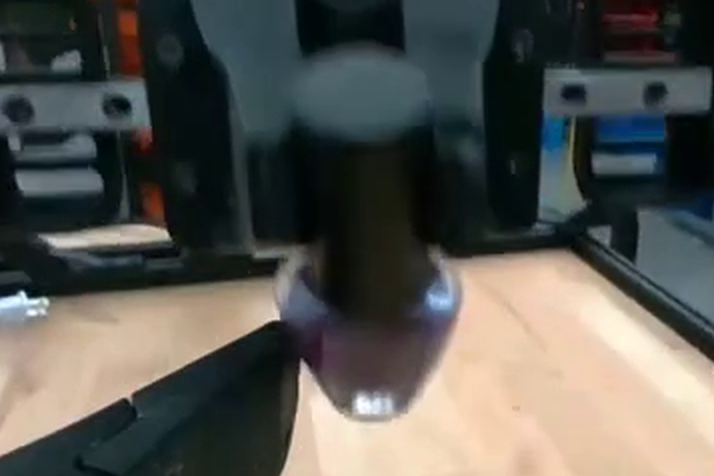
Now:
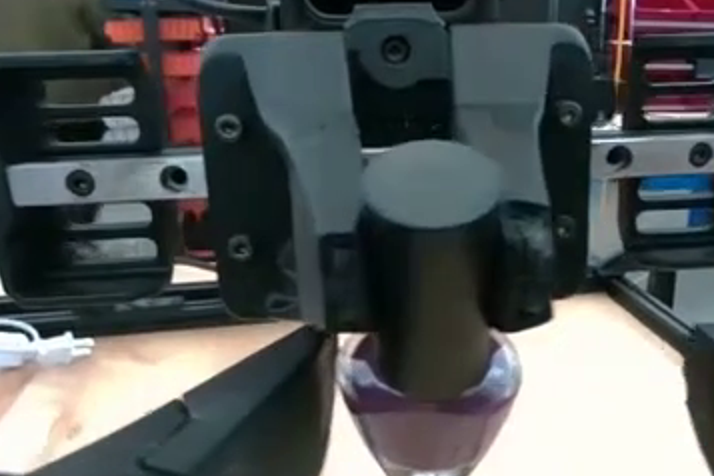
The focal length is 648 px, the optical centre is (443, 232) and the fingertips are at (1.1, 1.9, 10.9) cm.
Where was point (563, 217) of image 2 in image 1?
[514, 151]
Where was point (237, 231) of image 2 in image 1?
[179, 158]
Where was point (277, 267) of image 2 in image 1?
[223, 200]
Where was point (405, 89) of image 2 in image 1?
[353, 12]
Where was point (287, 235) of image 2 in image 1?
[228, 161]
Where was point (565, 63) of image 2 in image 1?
out of view
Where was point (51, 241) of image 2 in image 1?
out of view
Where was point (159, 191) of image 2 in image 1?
[101, 118]
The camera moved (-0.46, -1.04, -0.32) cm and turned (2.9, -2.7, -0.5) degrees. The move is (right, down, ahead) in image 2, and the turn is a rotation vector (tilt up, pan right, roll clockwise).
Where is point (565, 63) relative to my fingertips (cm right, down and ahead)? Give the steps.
In image 1: out of view, so can't triangulate
Depth ~ 13.3 cm
Right of the camera = (x - centre x) * depth / focal length = (565 - 443) * 13.3 / 648 = 2.5 cm
Down from the camera = (y - centre y) * depth / focal length = (63 - 232) * 13.3 / 648 = -3.5 cm
From the fingertips = (right, down, depth) - fingertips = (2.5, -3.5, 13.3) - (1.1, 1.9, 10.9) = (1.4, -5.4, 2.4) cm
Would the fingertips close on that exact spot? no
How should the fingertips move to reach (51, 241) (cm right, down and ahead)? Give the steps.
In image 1: out of view, so can't triangulate
Depth ~ 15.6 cm
Right of the camera = (x - centre x) * depth / focal length = (51 - 443) * 15.6 / 648 = -9.4 cm
Down from the camera = (y - centre y) * depth / focal length = (241 - 232) * 15.6 / 648 = 0.2 cm
From the fingertips = (right, down, depth) - fingertips = (-9.4, 0.2, 15.6) - (1.1, 1.9, 10.9) = (-10.5, -1.7, 4.7) cm
Would the fingertips close on that exact spot? no
